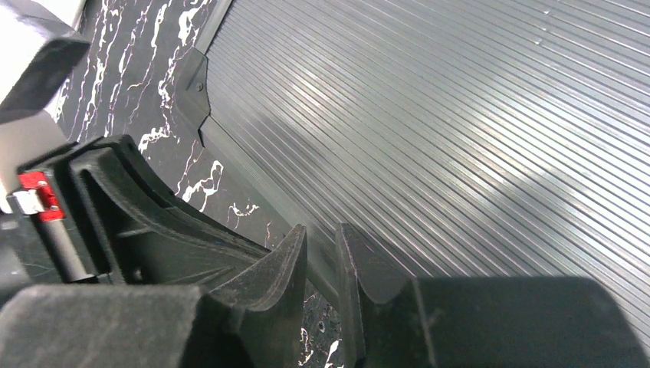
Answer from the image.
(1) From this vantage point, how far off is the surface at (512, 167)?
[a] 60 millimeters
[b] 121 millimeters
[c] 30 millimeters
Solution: b
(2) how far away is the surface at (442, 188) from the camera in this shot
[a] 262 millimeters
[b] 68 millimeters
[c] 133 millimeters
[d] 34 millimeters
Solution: c
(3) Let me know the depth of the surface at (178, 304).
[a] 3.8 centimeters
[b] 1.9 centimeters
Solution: a
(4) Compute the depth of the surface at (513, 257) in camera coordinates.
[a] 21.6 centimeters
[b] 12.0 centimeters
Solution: b
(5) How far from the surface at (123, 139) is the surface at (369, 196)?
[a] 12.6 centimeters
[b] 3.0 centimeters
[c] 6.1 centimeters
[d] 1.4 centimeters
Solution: a
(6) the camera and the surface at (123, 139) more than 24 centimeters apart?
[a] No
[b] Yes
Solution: a
